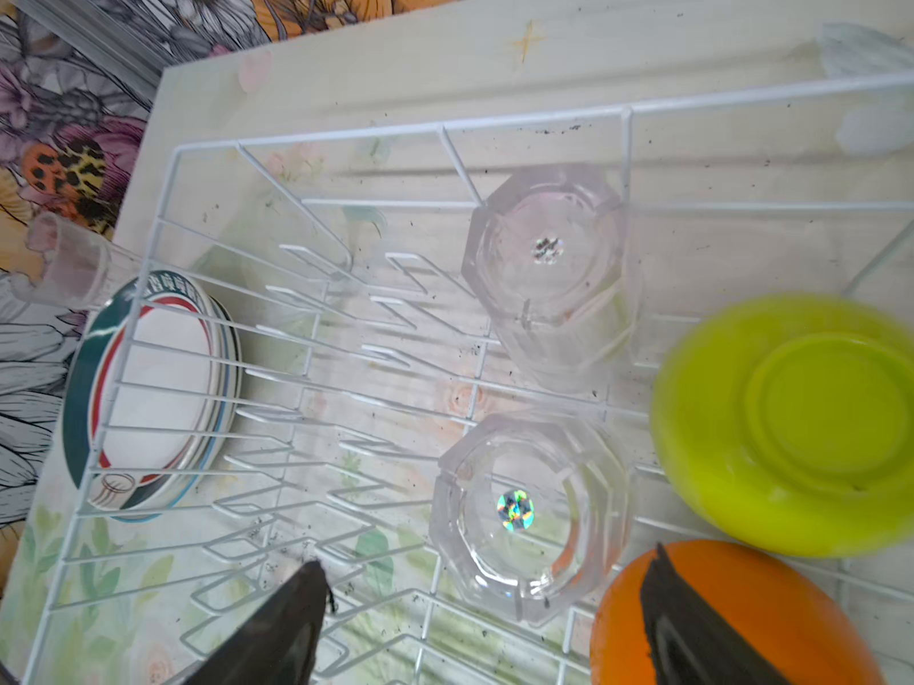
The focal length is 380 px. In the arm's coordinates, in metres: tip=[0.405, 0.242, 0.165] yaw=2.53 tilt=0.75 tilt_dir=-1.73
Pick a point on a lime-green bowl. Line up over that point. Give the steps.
Lime-green bowl: pixel (811, 426)
Where the gripper would land: (524, 541)
Gap right in the image ~ 0.095 m
Gap up in the image ~ 0.036 m
Image right, in the arm's axes = (cos(yaw), sin(yaw)) = (cos(2.53), sin(2.53)) = (-0.819, 0.574)
Image up, in the arm's axes = (-sin(yaw), cos(yaw)) = (-0.574, -0.819)
Move = gap right * image right + gap up * image up = 0.095 * (-0.819, 0.574) + 0.036 * (-0.574, -0.819) = (-0.098, 0.025) m
New position = tip + move = (0.405, 0.242) + (-0.098, 0.025) = (0.307, 0.267) m
Distance to move = sqrt((-0.098)**2 + 0.025**2) = 0.101 m
Lined up before moving (within 0.02 m)? 0.101 >= 0.02, so no
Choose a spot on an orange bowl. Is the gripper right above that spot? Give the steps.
Orange bowl: pixel (792, 624)
Where the gripper would land: (524, 541)
Gap right in the image ~ 0.089 m
Gap up in the image ~ -0.031 m
Image right, in the arm's axes = (cos(yaw), sin(yaw)) = (cos(2.53), sin(2.53)) = (-0.819, 0.574)
Image up, in the arm's axes = (-sin(yaw), cos(yaw)) = (-0.574, -0.819)
Move = gap right * image right + gap up * image up = 0.089 * (-0.819, 0.574) + (-0.031) * (-0.574, -0.819) = (-0.055, 0.076) m
New position = tip + move = (0.405, 0.242) + (-0.055, 0.076) = (0.350, 0.318) m
Distance to move = sqrt((-0.055)**2 + 0.076**2) = 0.094 m
Lined up (within 0.02 m)? 0.094 >= 0.02, so no
